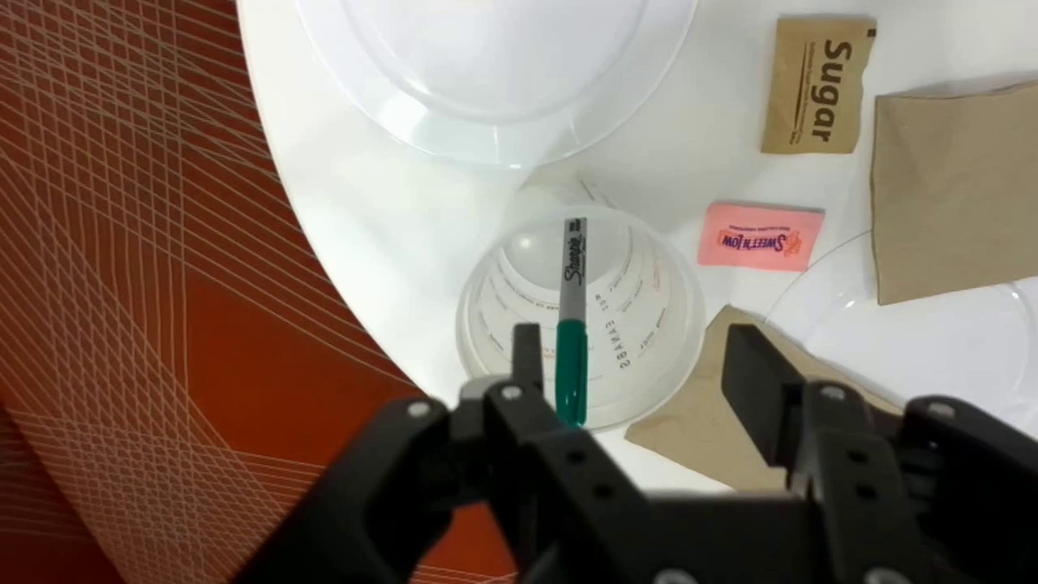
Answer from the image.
width of the pink packet? Measure in centimeters. A rough figure will do. Digits only. 3
Please tell me how long the pink packet is. Measure in centimeters. A rough figure will do. Digits only. 6
Please identify which of the pink packet and the pen is nearest the camera. pen
